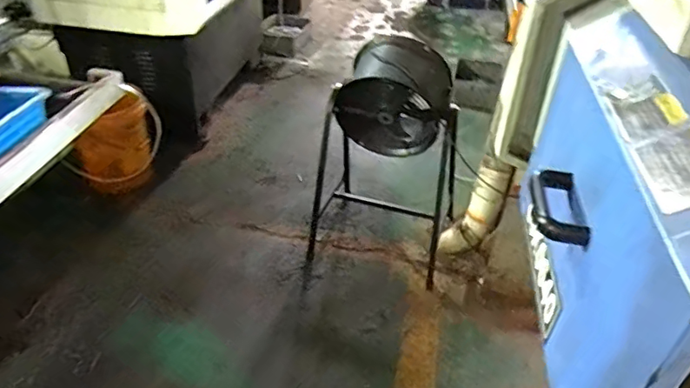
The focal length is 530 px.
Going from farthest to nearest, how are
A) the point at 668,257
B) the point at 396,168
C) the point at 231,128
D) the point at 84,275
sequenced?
the point at 231,128 → the point at 396,168 → the point at 84,275 → the point at 668,257

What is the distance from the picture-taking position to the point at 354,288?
205.1cm

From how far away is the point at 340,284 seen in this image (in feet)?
6.749

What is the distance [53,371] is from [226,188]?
3.306ft

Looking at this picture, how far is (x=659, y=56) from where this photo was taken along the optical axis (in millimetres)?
676

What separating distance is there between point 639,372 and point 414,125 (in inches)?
57.84

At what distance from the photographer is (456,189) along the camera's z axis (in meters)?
2.222

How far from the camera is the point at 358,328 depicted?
178.9 cm

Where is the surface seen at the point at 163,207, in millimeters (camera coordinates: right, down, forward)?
(-765, 57, 2233)

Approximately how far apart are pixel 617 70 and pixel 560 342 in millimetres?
369

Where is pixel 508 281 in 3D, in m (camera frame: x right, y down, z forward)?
(0.587, 0.313, 1.895)

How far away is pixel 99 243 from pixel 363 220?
1059mm

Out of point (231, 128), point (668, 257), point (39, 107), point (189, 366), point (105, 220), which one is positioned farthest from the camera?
point (231, 128)

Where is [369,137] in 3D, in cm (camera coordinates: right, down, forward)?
(8.7, -19.6, 184.6)

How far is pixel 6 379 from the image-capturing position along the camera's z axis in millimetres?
1588

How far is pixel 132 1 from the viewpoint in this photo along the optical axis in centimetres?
212.0

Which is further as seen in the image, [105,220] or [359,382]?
[105,220]

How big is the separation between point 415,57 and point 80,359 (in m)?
1.446

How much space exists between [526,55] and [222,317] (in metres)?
1.312

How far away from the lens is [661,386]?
457 mm

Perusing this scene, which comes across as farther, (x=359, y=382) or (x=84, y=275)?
(x=84, y=275)

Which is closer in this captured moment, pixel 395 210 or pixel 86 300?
pixel 86 300

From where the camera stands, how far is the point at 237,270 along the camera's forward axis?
6.728ft
